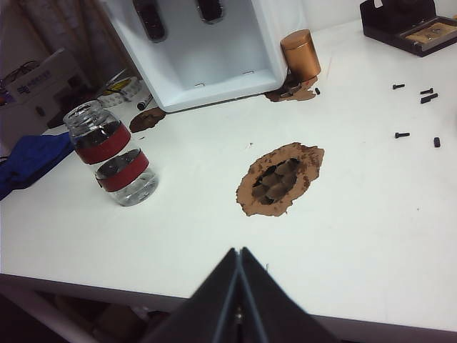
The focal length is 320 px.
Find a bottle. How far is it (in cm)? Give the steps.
Location: (101, 138)
Edge pixels: (77, 107), (143, 198)
Size in pixels = sqrt((143 - 77)^2 + (198 - 107)^2) = 112 px
Actual size ≈ 13.4 cm
Depth = focal length * actual size / size in pixels = 320 * 13.4 / 112 = 38.3 cm
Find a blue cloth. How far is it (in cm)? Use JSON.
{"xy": [36, 153], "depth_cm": 68.3}
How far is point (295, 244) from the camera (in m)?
0.28
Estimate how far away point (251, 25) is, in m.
0.51
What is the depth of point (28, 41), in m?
2.39
